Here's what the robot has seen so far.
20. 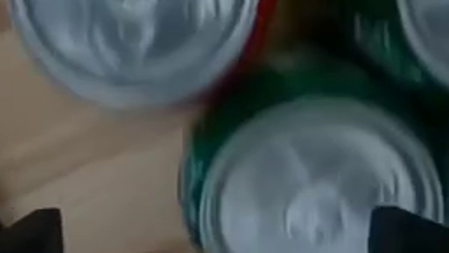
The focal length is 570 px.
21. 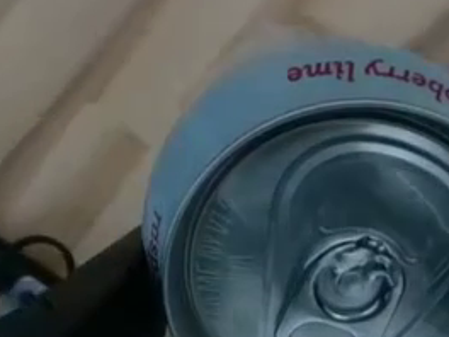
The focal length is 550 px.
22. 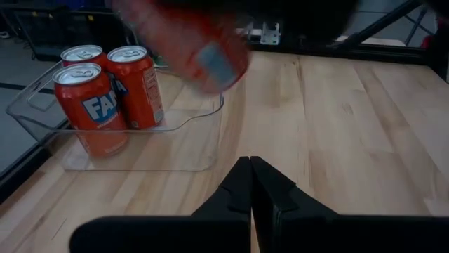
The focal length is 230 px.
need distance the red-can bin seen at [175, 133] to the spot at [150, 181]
~9.8 cm
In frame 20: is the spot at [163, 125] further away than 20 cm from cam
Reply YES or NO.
YES
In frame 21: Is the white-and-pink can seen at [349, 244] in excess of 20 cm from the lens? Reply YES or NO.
NO
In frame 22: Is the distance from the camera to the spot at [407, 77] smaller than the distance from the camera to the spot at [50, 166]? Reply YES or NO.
NO
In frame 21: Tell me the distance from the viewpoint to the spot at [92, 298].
Estimated at 7.7 cm.
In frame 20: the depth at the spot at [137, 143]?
25.4 cm.
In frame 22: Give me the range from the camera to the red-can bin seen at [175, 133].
The depth is 38.0 cm.
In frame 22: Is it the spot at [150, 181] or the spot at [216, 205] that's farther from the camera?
Looks like the spot at [150, 181].
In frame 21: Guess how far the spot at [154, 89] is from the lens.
Close to 33.1 cm.
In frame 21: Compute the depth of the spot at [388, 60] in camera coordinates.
Close to 7.8 cm.
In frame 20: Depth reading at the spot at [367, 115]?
I'd say 12.8 cm.
